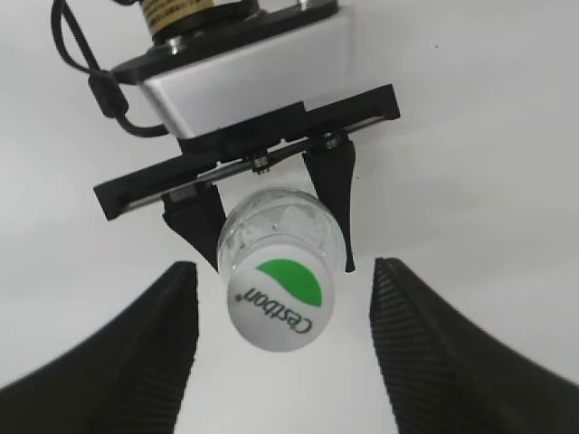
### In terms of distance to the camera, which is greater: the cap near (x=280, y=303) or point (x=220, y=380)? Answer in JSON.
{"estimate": "point (x=220, y=380)"}

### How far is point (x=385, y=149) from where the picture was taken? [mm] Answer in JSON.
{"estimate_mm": 325}

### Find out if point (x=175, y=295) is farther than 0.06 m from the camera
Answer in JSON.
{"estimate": true}

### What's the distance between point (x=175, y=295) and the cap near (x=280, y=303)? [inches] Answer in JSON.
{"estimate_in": 1.6}

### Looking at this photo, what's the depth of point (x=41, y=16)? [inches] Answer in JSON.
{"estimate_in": 12.8}

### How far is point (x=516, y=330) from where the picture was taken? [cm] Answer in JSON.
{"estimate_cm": 30.8}

